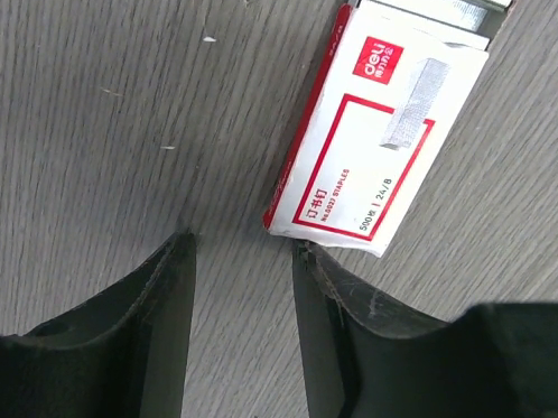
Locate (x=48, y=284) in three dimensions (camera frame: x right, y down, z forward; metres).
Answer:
(-0.084, 0.027, 0.156)

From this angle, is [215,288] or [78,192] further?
[215,288]

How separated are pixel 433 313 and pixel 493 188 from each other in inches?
2.20

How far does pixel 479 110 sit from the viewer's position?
13.3 centimetres

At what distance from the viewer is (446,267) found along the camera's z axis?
0.164 metres

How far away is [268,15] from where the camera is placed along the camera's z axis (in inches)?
4.49

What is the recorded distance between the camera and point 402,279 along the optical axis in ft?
0.544

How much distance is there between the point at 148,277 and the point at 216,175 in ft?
0.152

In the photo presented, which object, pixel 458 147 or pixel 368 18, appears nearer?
pixel 368 18

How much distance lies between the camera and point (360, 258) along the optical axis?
15.9 centimetres

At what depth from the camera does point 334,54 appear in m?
0.111

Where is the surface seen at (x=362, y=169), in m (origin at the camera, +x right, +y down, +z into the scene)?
(0.024, -0.011, 0.127)

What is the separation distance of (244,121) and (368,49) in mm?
40

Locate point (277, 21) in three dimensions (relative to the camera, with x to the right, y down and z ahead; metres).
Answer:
(0.000, -0.050, 0.115)

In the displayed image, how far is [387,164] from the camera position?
0.415ft

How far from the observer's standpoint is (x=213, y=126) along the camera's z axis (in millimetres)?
129

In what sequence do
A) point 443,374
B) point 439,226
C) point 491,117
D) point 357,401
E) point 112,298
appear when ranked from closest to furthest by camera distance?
point 443,374, point 357,401, point 112,298, point 491,117, point 439,226

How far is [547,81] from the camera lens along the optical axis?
0.425 ft

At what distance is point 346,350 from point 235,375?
13.0 centimetres

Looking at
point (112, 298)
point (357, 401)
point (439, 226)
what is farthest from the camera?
point (439, 226)

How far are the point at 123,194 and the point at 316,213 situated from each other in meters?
0.062

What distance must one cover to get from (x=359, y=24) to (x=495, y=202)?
0.081 metres

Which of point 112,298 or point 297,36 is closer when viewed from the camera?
point 112,298
